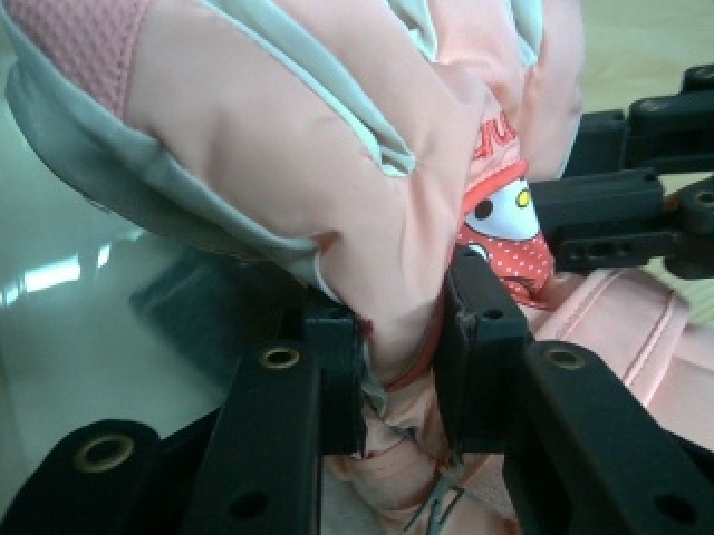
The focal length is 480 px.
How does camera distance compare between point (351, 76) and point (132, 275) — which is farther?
point (132, 275)

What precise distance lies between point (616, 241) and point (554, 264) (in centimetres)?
1.3

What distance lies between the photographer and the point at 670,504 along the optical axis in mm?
48

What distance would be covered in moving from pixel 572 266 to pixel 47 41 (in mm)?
97

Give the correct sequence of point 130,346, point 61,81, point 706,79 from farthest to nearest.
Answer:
point 130,346 → point 706,79 → point 61,81

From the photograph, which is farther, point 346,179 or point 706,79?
point 706,79

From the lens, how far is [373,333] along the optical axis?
0.283 ft

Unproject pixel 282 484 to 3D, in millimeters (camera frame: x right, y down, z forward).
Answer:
(-8, 23, 50)

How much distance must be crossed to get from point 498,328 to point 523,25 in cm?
6.2

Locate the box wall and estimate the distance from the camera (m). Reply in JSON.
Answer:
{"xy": [18, 310], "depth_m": 0.155}

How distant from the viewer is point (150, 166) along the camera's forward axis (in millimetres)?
70

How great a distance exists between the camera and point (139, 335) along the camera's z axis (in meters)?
0.169

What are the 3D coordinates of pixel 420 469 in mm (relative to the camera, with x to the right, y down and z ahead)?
(13, 43, 102)

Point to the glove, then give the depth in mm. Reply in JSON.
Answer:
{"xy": [322, 143], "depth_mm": 72}

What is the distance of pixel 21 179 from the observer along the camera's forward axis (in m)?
0.170

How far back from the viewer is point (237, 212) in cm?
7.4

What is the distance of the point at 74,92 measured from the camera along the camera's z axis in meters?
0.065

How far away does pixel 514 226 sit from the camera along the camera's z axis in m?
0.095

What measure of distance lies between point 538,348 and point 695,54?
1.852ft
